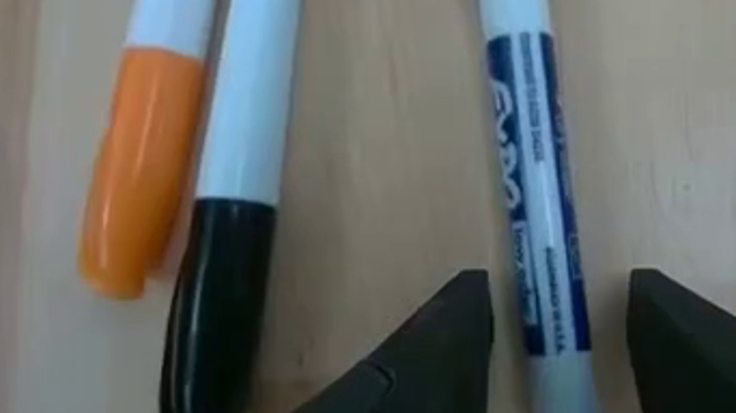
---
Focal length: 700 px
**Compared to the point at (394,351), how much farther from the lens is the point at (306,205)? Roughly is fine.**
About 4 centimetres.

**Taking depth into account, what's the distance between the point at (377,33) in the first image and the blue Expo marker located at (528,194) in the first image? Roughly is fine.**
About 4 centimetres.

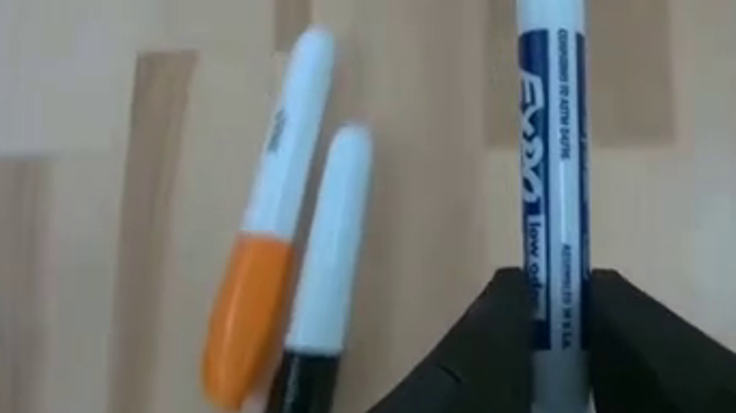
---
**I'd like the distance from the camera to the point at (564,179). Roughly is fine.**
About 10 centimetres.

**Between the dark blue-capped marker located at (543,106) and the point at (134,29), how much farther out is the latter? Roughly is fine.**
About 9 centimetres.

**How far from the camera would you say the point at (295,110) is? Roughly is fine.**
About 17 centimetres.

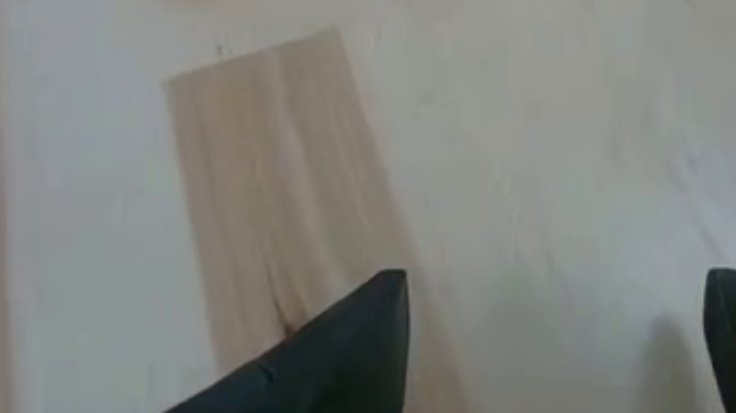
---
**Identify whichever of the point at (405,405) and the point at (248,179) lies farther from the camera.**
The point at (248,179).

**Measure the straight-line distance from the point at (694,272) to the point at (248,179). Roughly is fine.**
About 9 centimetres.

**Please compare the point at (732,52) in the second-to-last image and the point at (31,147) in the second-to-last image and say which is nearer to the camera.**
The point at (732,52) in the second-to-last image.

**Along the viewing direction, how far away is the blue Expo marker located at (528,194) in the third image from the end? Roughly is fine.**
About 10 centimetres.

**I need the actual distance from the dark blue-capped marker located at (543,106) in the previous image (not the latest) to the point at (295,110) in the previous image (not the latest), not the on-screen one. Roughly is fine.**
About 8 centimetres.

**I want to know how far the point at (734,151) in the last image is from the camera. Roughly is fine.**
About 12 centimetres.

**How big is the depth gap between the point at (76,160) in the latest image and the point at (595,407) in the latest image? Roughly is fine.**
About 4 centimetres.

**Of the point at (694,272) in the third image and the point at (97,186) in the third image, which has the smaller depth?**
The point at (694,272) in the third image.

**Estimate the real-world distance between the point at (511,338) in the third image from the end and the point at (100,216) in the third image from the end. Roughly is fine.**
About 7 centimetres.

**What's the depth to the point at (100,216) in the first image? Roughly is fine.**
About 11 centimetres.

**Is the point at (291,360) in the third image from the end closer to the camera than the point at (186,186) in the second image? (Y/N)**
Y.

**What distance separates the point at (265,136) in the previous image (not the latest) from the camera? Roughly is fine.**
About 18 centimetres.

